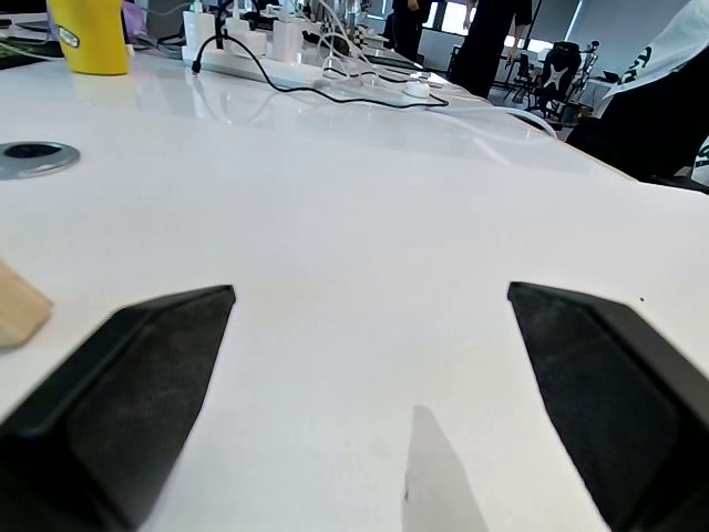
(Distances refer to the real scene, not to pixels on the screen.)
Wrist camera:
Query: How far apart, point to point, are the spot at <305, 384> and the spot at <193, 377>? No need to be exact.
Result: 0.05 m
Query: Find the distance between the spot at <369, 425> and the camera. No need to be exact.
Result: 0.11 m
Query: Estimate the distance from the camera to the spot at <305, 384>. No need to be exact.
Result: 0.12 m
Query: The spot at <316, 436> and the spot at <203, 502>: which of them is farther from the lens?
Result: the spot at <316, 436>
